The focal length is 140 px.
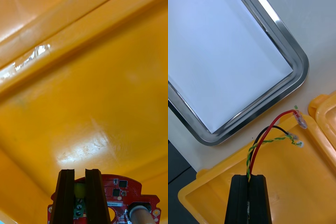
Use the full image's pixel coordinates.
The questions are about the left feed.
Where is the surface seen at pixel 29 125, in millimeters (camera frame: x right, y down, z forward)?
(-76, 25, 205)

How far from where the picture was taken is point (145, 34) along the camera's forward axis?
167 millimetres

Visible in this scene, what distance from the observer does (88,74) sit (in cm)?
18.1

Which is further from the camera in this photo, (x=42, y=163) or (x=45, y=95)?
(x=42, y=163)

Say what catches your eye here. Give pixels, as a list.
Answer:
- red board (129, 196)

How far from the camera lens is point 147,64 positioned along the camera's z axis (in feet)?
0.594

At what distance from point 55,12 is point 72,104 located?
11.6 centimetres

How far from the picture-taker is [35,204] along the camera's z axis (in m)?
0.233

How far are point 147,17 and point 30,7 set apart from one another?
134mm

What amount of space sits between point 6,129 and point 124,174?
221mm

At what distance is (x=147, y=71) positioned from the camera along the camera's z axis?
185 millimetres

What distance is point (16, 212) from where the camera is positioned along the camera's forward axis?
0.645 ft

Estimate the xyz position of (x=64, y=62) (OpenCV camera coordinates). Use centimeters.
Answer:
(-2.0, -5.9, 17.3)

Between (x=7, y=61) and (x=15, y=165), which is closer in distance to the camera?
(x=7, y=61)

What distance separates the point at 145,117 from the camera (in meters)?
0.212

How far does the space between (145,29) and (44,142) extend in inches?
8.24

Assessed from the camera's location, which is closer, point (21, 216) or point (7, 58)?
point (7, 58)

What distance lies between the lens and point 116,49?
0.171 metres
